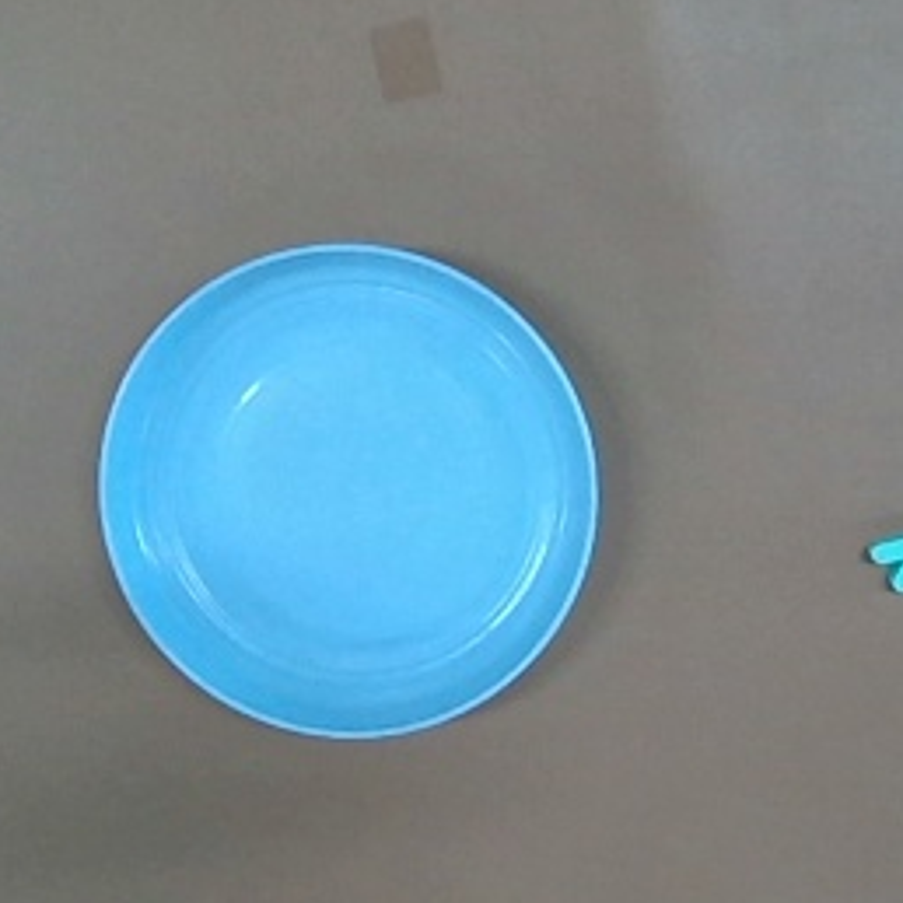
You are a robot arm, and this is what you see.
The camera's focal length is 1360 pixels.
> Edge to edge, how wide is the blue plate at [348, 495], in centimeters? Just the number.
19.9
